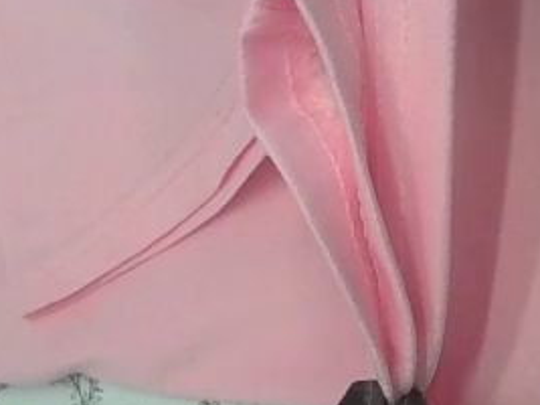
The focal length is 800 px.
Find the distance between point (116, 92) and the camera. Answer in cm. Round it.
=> Roughly 27 centimetres.
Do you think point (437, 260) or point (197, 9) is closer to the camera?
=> Point (437, 260).
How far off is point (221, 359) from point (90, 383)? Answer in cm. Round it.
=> Roughly 6 centimetres.
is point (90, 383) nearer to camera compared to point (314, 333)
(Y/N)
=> N.
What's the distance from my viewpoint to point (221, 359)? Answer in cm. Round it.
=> Roughly 25 centimetres.
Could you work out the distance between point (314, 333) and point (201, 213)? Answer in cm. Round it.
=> Roughly 5 centimetres.
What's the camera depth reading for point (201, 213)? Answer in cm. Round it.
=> Roughly 25 centimetres.
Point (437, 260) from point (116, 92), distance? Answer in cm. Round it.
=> Roughly 15 centimetres.
